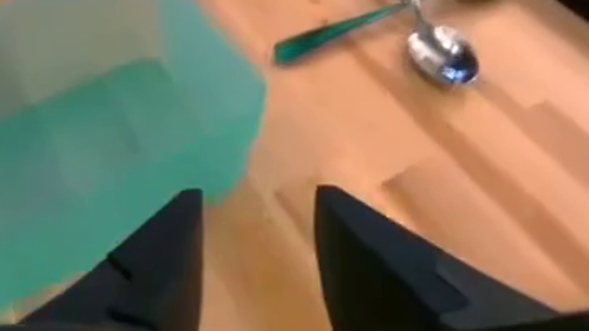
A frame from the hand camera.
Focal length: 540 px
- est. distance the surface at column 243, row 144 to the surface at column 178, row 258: 21.8 cm
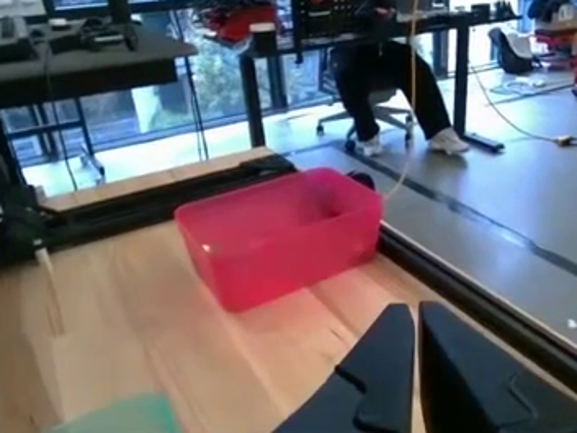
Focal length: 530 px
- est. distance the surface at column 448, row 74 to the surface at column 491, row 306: 355.0 cm
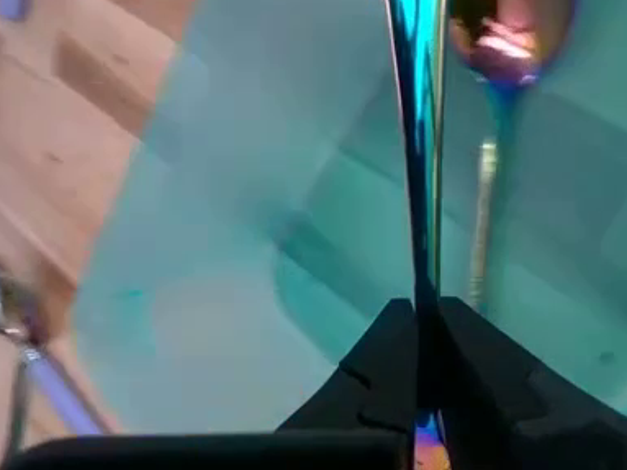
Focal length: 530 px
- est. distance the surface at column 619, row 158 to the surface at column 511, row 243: 3.5 cm
